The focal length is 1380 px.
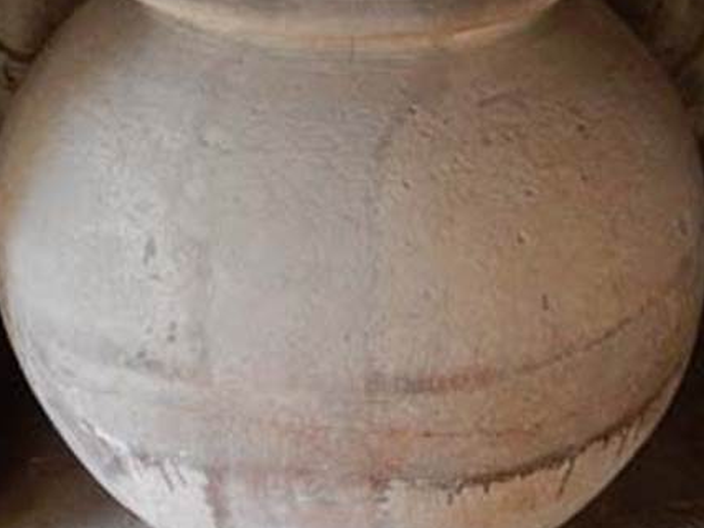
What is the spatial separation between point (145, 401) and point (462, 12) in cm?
43

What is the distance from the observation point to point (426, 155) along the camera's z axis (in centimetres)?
114

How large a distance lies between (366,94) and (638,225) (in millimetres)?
272

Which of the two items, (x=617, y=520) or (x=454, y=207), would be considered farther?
(x=617, y=520)

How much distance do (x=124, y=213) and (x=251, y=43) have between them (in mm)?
183

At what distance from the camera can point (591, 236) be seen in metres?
1.19

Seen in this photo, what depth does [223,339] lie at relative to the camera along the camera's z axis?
3.78 feet

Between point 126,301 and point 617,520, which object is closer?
point 126,301

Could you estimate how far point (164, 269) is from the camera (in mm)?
1163

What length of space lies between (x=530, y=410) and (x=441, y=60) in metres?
0.31

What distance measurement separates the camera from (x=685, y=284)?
4.23ft

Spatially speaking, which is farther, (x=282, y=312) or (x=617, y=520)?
(x=617, y=520)

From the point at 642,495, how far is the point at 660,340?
15.5 inches

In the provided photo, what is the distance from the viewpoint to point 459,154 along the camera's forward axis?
1.15 meters

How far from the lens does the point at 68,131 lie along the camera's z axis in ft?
4.09

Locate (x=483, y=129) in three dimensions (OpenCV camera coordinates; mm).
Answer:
(111, -113, 1167)

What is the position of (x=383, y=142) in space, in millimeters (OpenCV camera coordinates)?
(26, -100, 1143)

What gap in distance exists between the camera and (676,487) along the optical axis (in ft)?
5.32

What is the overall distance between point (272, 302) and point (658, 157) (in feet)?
1.28

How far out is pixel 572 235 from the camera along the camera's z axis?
1.18 metres

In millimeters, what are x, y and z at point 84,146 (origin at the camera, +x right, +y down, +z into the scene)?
(-240, -106, 1225)
